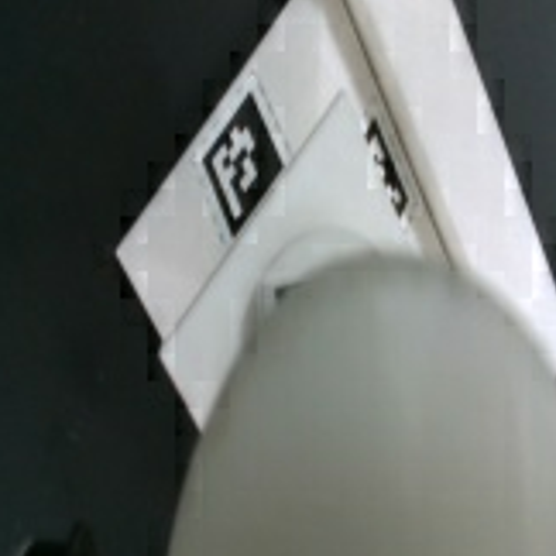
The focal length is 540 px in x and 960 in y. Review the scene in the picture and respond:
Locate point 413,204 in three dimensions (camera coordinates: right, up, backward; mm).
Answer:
(46, 14, -182)

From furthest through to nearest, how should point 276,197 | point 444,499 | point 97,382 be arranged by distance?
1. point 97,382
2. point 276,197
3. point 444,499

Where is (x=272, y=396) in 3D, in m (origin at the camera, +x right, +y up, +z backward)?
(-0.001, -0.009, -0.072)

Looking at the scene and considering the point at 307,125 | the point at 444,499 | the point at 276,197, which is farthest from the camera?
the point at 307,125

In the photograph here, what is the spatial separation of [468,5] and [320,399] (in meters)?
0.143

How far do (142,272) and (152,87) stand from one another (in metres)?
0.035

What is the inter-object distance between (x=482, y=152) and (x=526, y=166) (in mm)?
43

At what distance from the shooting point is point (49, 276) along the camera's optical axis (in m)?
0.188

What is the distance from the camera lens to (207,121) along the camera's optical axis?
0.177 meters

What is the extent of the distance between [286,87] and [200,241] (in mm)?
38

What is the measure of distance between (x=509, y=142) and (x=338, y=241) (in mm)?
95

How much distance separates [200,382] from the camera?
13.1 centimetres

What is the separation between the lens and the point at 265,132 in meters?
0.170

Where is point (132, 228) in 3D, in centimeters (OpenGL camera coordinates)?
(-4.7, 0.9, -18.0)

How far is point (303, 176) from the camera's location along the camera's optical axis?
12.8cm

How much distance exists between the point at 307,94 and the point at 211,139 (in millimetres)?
32

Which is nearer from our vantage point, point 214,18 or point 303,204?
point 303,204

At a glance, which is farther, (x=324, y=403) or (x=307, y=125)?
(x=307, y=125)

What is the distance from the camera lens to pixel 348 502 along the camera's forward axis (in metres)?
0.070

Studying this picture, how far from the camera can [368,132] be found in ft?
0.580

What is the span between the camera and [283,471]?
0.071m

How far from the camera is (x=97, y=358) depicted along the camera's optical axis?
0.632 ft

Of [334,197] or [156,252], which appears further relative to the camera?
[156,252]
